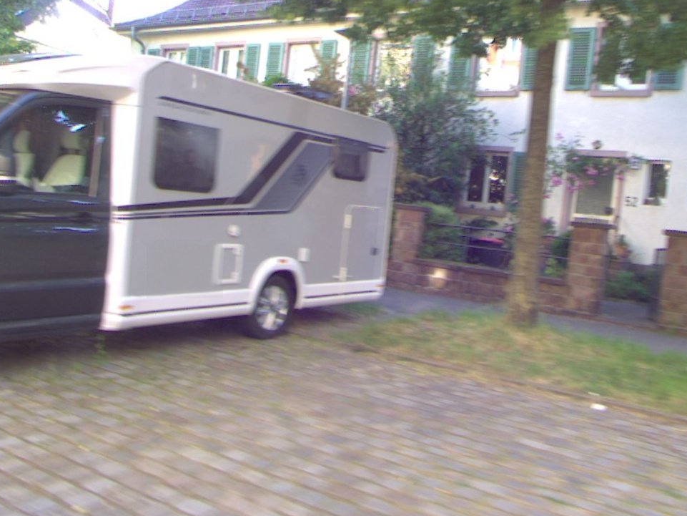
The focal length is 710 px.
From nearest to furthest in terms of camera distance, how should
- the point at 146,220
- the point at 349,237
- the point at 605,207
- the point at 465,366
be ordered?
the point at 146,220 < the point at 465,366 < the point at 349,237 < the point at 605,207

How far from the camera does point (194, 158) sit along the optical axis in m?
6.82

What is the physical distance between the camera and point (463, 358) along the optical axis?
7388mm

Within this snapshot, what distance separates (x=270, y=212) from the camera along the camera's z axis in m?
7.49

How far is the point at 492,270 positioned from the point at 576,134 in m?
4.85

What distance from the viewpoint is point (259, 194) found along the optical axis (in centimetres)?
725

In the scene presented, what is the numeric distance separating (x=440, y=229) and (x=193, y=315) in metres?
7.34

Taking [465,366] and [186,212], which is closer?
[186,212]

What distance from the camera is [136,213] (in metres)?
6.03

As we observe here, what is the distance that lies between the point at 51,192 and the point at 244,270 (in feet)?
6.54

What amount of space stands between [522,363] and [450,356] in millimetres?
748

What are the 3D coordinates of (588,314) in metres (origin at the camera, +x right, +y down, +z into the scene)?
(4.00, 0.88, 11.33)

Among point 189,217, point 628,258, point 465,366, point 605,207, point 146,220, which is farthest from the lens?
point 605,207

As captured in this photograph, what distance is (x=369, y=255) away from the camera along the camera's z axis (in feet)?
30.0

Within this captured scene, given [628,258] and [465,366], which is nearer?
[465,366]

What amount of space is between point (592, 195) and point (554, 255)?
3.54 m

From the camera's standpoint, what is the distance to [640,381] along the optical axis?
23.1ft

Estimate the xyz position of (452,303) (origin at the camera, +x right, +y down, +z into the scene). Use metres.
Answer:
(1.88, 0.74, 12.08)

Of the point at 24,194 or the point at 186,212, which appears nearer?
the point at 24,194

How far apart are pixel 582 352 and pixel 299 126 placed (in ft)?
13.2

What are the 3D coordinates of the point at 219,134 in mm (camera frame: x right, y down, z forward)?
(-1170, -1133, 6738)

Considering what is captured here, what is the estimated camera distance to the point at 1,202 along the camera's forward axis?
500cm

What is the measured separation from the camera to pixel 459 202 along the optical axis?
1701 cm
